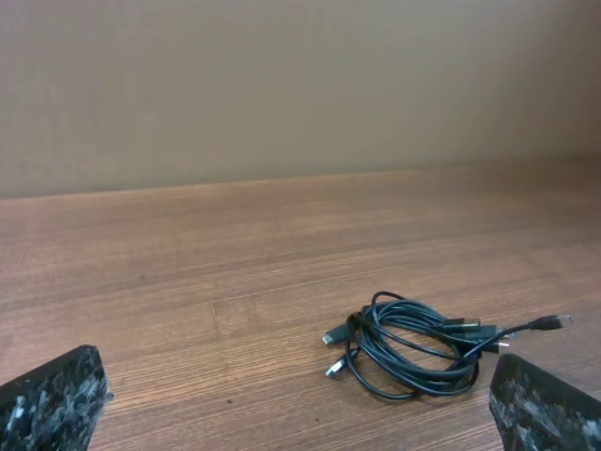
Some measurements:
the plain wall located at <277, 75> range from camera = 0.595 meters
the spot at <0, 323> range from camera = 0.341 meters
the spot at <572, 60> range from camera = 0.759 meters
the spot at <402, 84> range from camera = 0.668 meters
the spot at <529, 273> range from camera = 0.457 meters
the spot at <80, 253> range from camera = 0.439 meters
